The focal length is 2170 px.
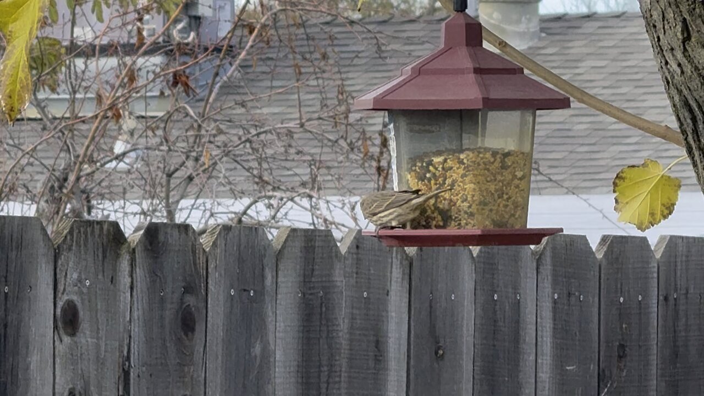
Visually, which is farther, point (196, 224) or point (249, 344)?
point (196, 224)

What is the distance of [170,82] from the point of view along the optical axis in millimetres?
12617

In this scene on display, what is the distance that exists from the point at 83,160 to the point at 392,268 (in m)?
2.86

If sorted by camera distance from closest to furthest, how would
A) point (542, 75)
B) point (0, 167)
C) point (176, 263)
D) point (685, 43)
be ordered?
point (685, 43)
point (542, 75)
point (176, 263)
point (0, 167)

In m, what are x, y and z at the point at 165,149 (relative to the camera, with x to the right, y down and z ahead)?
(-0.84, -0.22, 9.73)

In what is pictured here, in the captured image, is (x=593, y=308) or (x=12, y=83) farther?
(x=593, y=308)

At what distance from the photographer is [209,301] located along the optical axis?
237 inches

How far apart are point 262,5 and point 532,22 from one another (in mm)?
10882

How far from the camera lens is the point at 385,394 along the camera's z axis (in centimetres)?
649

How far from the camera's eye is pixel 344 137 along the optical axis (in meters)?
10.9

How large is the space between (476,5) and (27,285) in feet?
54.0

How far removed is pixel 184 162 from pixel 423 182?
4.49m

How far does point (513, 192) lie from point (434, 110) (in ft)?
0.96

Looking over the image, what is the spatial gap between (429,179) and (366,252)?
3.40 feet

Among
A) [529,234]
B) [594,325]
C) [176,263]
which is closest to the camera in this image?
[529,234]

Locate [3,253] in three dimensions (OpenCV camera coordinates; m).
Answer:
(-0.89, 0.14, 5.52)

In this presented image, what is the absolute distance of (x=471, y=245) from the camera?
489 cm

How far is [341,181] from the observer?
40.3ft

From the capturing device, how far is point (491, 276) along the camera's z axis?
22.6 feet

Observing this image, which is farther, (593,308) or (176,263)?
(593,308)

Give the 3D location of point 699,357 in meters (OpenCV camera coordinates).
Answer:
(1.23, 0.56, 7.66)

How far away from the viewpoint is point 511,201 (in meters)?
5.45

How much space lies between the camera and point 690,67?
102 inches
